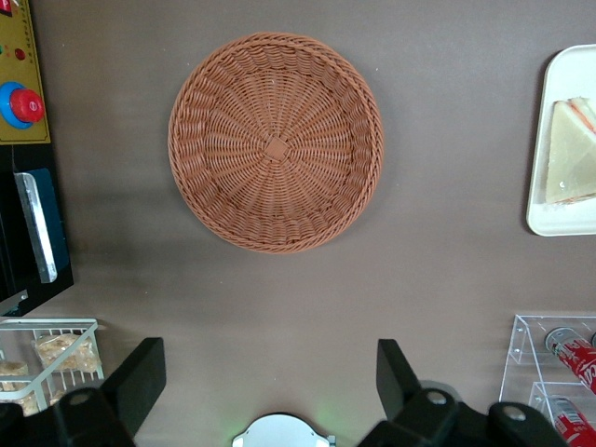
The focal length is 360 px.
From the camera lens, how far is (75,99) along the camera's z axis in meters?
0.533

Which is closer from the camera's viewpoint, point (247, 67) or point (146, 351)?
point (146, 351)

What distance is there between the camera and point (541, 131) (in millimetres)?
507

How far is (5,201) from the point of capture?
0.456 metres

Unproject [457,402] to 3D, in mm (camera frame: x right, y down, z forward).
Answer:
(45, 50, 104)

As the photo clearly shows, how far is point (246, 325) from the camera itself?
0.636 metres

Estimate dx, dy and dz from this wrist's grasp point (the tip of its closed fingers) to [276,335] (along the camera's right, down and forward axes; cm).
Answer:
(-3.1, 13.8, 47.5)

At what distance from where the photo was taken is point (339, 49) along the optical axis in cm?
49.6

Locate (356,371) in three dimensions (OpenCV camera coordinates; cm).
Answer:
(10.1, 25.9, 65.3)

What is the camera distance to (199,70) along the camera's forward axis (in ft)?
1.536

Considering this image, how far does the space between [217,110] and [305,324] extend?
0.378 metres

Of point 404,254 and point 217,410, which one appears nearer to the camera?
point 404,254

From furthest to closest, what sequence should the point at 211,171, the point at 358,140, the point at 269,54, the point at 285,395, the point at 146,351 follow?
the point at 285,395, the point at 211,171, the point at 358,140, the point at 269,54, the point at 146,351

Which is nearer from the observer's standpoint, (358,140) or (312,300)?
(358,140)

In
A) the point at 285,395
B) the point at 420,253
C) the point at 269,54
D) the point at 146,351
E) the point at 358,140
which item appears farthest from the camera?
the point at 285,395

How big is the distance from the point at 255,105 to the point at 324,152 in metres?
0.118

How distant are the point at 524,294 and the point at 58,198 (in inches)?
30.35

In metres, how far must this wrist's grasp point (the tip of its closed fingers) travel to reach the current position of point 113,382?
0.068

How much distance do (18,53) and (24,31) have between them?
0.115 feet

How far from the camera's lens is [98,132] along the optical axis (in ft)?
1.792

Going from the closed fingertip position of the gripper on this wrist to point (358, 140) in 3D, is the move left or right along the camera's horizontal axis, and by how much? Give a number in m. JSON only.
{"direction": "right", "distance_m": 0.092}

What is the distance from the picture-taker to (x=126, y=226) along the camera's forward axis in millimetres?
590

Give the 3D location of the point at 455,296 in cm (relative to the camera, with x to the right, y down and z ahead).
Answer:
(25.9, 11.4, 59.9)

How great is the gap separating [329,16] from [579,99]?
1.186 feet

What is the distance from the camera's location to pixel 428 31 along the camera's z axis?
0.484 meters

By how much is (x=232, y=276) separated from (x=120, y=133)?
281mm

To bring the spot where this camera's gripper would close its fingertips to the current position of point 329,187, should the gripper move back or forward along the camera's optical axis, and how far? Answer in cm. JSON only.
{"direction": "forward", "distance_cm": 37.8}
